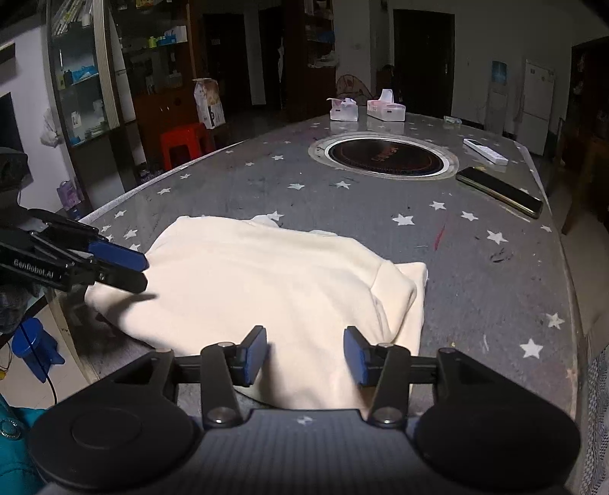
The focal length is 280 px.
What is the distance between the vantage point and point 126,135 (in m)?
1.47

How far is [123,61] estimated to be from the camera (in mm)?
1288

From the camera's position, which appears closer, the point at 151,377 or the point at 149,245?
the point at 151,377

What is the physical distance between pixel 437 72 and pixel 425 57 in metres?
0.32

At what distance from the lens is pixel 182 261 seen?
24.4cm

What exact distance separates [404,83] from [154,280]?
498.2 cm

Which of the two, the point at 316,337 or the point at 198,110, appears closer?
the point at 316,337

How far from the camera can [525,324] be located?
0.19 metres

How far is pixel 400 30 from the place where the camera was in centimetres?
324.8

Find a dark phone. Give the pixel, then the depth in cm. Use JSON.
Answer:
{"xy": [498, 192], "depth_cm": 37.2}

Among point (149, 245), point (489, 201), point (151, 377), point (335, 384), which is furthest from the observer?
point (489, 201)

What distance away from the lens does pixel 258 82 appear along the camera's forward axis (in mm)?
4100

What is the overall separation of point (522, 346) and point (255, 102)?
17.069ft

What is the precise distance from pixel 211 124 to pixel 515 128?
13.635 feet

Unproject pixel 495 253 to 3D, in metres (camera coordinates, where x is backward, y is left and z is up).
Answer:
(-0.269, -0.218, 0.012)

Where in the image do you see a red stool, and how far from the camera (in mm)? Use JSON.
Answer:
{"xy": [182, 140], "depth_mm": 1790}

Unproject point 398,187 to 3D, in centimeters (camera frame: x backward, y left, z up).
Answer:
(-39.8, -14.1, 11.5)

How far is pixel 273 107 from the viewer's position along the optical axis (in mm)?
4235

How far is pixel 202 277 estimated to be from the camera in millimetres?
227
